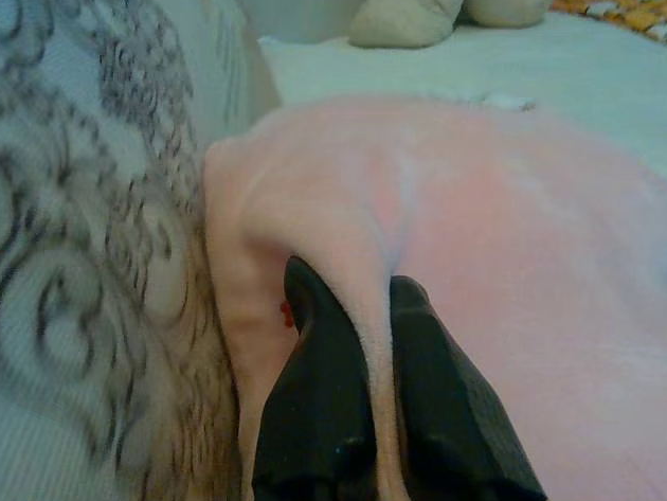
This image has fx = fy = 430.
Guess how far the spot at 457,189 is from the lens.
0.140 metres.
How far from the spot at 457,189 is the spot at 186,208?
0.102 metres.
Quick one: depth of the spot at 552,212?
0.140 metres.
How far away does the spot at 186,208 sit from the point where this was shot?
0.168 metres.
Calculate the distance from the spot at 539,174 to the spot at 431,19.
0.930 metres.
How far is the spot at 632,430 from me, looking through this camera?
0.094 metres.
